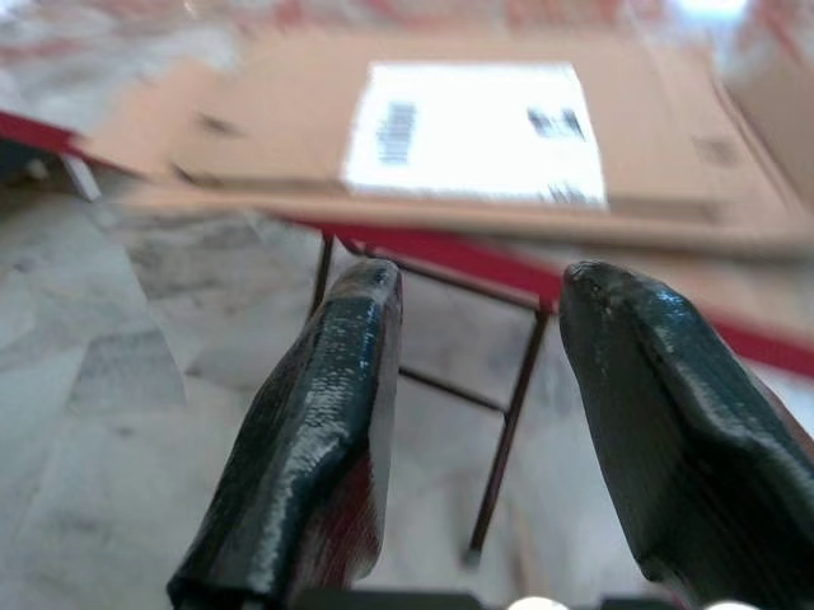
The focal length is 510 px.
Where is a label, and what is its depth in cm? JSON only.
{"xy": [490, 132], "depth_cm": 21.9}
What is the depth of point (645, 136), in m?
0.214
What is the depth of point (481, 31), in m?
0.331
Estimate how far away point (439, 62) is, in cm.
26.8
